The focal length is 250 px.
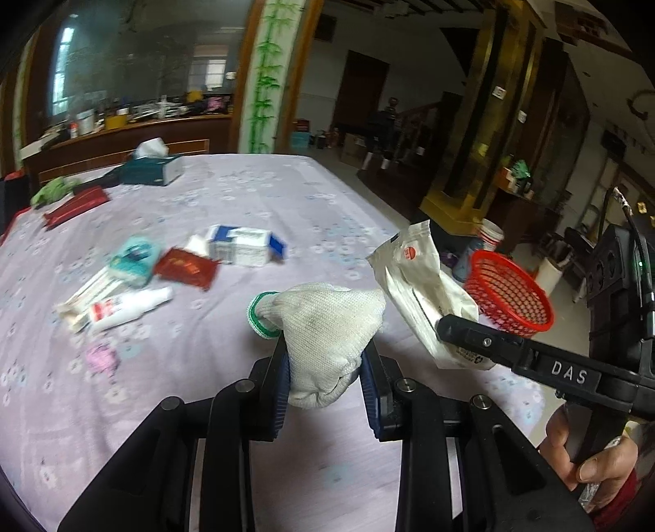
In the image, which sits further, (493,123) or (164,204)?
(493,123)

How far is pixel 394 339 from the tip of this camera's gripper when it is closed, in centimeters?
15.3

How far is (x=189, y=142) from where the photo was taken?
2.858 feet

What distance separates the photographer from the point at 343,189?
0.59 m

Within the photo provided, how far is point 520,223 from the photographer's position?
219.3cm

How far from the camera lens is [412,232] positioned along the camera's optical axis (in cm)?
16.1

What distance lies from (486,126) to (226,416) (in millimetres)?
2177

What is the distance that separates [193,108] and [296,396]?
45.99 inches

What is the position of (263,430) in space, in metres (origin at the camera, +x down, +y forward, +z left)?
(0.048, 0.063, 0.019)

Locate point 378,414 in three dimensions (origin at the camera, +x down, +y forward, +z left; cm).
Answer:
(4.4, 6.9, -1.6)

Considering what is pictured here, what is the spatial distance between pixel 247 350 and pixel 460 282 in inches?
76.16

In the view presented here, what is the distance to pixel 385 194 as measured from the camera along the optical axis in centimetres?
277.1

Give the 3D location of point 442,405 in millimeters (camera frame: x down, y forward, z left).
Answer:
(43, 67, -38)

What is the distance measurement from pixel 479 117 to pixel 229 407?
2.22m

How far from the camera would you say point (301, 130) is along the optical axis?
389.7 cm

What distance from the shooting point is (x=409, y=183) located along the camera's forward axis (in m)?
2.68

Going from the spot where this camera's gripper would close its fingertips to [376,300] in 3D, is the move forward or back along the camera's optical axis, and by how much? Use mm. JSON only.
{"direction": "back", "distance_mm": 19}

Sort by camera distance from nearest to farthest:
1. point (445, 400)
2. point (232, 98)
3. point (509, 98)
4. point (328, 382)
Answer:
point (445, 400)
point (328, 382)
point (232, 98)
point (509, 98)

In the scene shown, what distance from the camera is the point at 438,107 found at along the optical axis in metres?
2.63

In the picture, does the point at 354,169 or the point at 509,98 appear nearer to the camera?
the point at 509,98

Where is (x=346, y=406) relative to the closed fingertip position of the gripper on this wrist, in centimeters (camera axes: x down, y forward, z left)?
(7.8, 6.0, -1.8)

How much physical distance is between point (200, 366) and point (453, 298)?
21.0cm

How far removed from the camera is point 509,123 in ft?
4.46

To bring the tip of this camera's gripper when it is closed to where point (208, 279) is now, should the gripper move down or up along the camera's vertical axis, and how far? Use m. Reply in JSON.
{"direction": "up", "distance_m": 0.027}

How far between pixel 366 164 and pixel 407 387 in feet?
11.90

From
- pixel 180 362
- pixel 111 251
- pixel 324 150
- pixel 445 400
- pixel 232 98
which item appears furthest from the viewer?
pixel 324 150

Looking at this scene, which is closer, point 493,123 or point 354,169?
point 493,123
